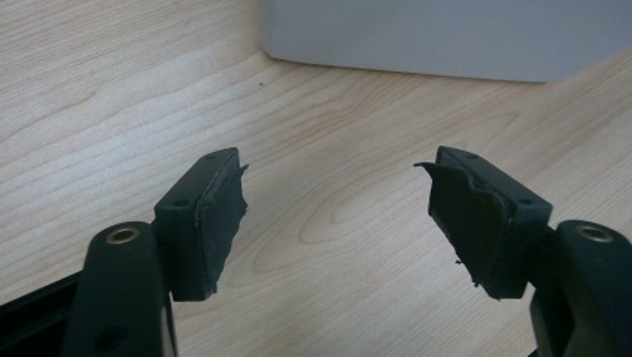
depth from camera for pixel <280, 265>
Judging by eye, pixel <280, 265> is 18.1 centimeters from the camera.
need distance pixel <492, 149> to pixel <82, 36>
Pixel <492, 149> and pixel <82, 36> are 26.8 centimeters apart.
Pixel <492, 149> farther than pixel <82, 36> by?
Behind pixel <82, 36>, at a greater camera distance, sits pixel <492, 149>, by 3.3 centimeters.
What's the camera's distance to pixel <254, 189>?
The range from the camera to pixel <254, 189> is 18.7 centimeters.
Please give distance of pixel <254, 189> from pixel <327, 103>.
Measured in 3D, the distance from pixel <254, 189> to pixel <327, 103> is 7.2 centimeters.
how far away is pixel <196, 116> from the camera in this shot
In camera coordinates, pixel <196, 116> has a depth of 19.0 centimeters.
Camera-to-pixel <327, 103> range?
In camera coordinates, pixel <327, 103> has a depth of 20.6 centimeters.
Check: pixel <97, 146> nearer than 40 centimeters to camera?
Yes
